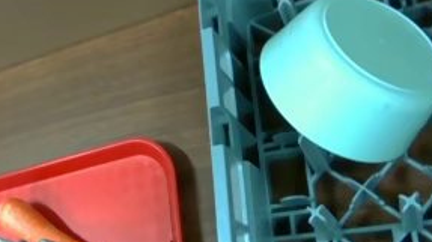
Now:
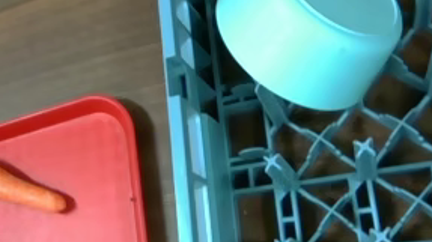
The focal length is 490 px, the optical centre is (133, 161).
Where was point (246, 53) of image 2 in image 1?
[290, 108]
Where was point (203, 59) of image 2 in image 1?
[245, 106]
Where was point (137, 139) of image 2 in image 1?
[178, 181]
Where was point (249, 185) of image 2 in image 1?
[290, 232]
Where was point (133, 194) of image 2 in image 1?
[173, 236]
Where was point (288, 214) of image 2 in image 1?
out of view
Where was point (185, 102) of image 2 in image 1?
[228, 151]
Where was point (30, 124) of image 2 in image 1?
[73, 164]
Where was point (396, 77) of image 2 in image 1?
out of view
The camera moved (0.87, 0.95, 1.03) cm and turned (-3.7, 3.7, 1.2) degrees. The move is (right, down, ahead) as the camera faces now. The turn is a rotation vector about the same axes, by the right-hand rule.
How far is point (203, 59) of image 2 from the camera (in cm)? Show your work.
Same point in image 1: (245, 106)
Lens distortion: small
With the camera's turn undone = (245, 106) rotated by (3.7, -3.7, -1.2) degrees = (212, 73)
Parallax in y = 73 - 59 = 14 px
Pixels from centre = 73 - 161 = -88 px
Depth = (focal length * move down - pixels from centre * move ahead) / parallax = (490 * 0.95 - (-88) * 1.03) / 14 = (465.5 - (-90.64)) / 14 = 556.14 / 14 = 39.7 cm
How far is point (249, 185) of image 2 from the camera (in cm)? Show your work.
Same point in image 1: (290, 232)
Lens distortion: small
With the camera's turn undone = (290, 232) rotated by (3.7, -3.7, -1.2) degrees = (256, 196)
Parallax in y = 196 - 185 = 11 px
Pixels from centre = 196 - 161 = 35 px
Depth = (focal length * move down - pixels from centre * move ahead) / parallax = (490 * 0.95 - 35 * 1.03) / 11 = (465.5 - 36.05) / 11 = 429.45 / 11 = 39.0 cm
